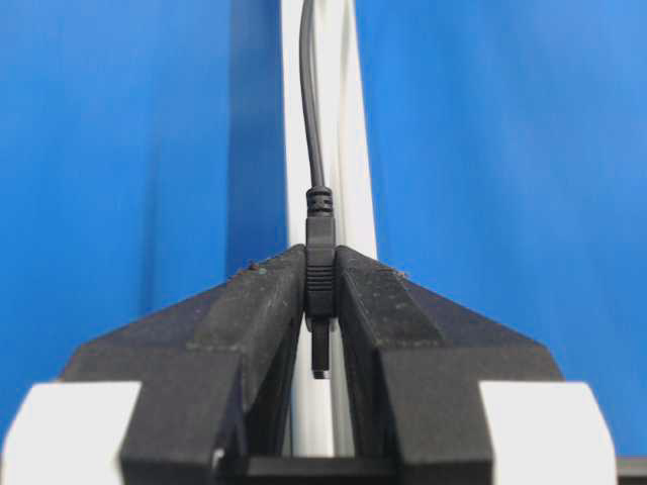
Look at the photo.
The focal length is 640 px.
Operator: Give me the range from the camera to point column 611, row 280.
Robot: 24.4 cm
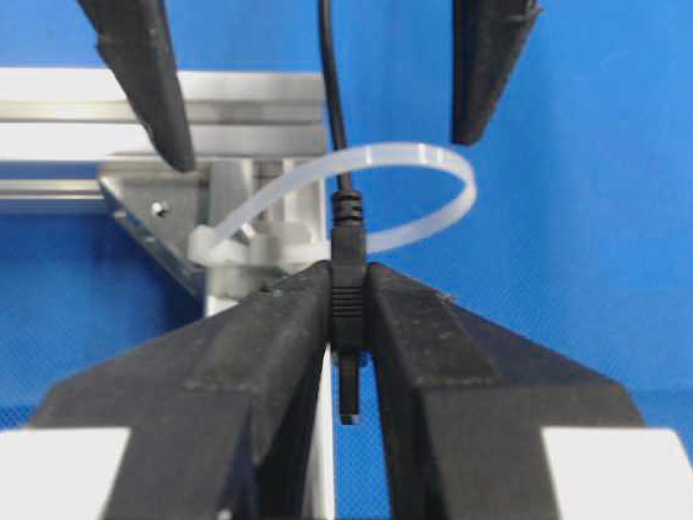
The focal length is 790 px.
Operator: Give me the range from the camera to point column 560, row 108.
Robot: 25.5 cm
